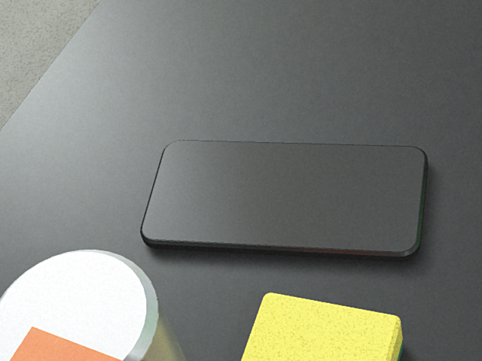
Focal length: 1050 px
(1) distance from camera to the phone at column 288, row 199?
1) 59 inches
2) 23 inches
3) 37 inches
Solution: 2)
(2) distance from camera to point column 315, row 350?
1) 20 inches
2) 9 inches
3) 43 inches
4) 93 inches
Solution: 1)
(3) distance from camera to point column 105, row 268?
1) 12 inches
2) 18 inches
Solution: 2)
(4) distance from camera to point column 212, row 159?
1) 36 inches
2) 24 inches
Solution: 2)
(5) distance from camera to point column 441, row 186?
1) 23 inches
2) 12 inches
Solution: 1)
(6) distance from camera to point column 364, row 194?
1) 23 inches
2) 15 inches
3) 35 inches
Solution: 1)
